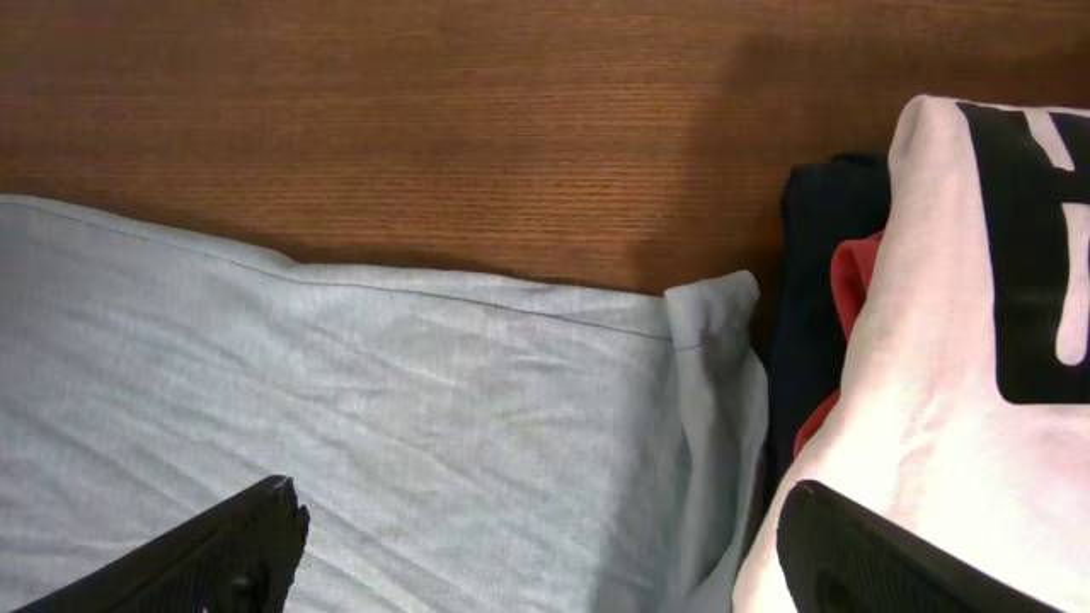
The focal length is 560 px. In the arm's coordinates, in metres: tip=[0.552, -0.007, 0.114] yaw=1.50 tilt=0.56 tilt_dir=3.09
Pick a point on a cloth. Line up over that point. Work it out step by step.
Cloth: at (508, 423)
Going straight down, the gripper lands at: (544, 436)
Offset right in the picture ≈ -0.014 m
Offset up in the picture ≈ 0.005 m
Picture right, in the arm's axes = (cos(yaw), sin(yaw)) = (cos(1.50), sin(1.50)) = (0.071, 0.997)
Picture up, in the arm's axes = (-sin(yaw), cos(yaw)) = (-0.997, 0.071)
Move = offset right × picture right + offset up × picture up = -0.014 × (0.071, 0.997) + 0.005 × (-0.997, 0.071) = (-0.006, -0.014) m
Goal = tip + move = (0.552, -0.007) + (-0.006, -0.014) = (0.546, -0.021) m
Distance to move = √((-0.006)² + (-0.014)²) = 0.015 m
Lined up before moving (within 0.02 m)? 0.015 < 0.02, so yes
